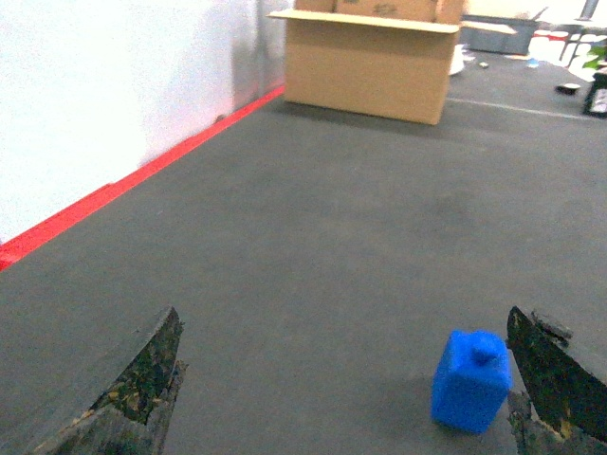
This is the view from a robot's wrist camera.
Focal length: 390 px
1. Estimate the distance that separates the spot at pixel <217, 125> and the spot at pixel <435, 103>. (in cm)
58.3
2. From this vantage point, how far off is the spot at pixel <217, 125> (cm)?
97.3
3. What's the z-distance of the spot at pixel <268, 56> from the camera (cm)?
123.6
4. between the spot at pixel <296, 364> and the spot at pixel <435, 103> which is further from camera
spot at pixel <435, 103>
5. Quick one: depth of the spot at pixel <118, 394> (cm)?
7.1
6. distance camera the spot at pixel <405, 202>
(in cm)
68.1
